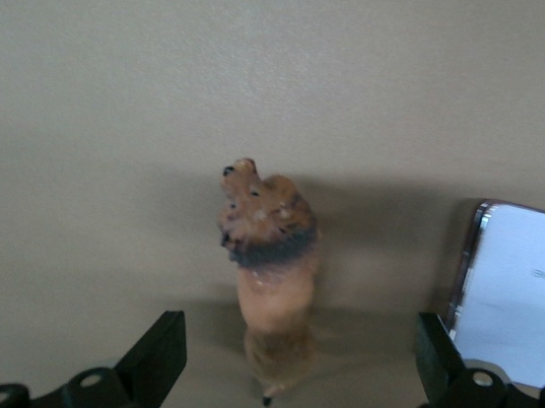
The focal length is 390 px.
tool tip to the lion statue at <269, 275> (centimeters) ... 4
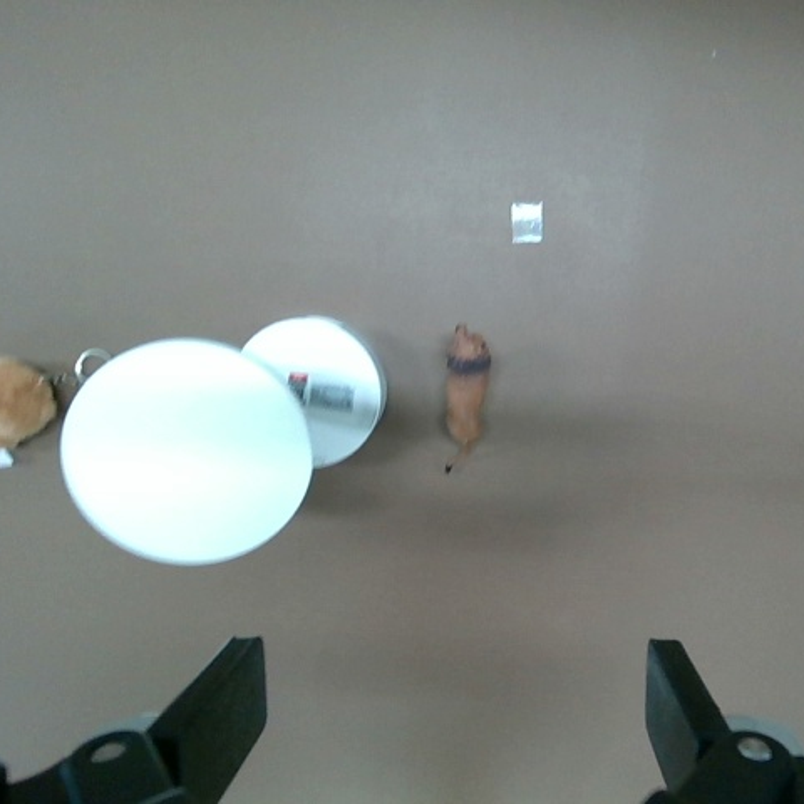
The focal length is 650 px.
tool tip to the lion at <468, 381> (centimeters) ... 33
